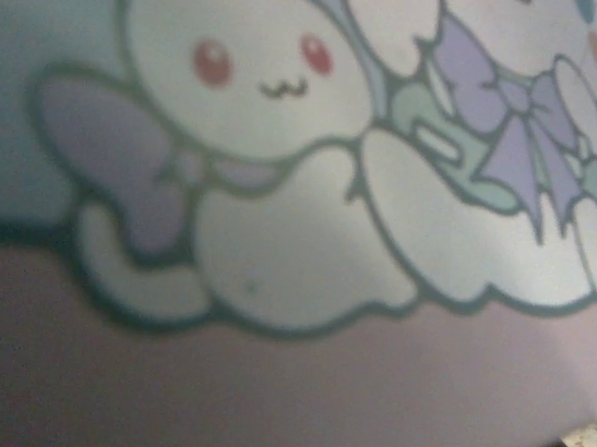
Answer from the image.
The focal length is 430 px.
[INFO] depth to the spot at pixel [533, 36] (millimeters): 40
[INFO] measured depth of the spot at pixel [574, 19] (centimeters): 4.7
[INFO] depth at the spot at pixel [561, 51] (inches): 1.7
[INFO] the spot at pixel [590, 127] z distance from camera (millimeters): 44
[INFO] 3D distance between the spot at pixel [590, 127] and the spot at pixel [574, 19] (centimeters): 1.3
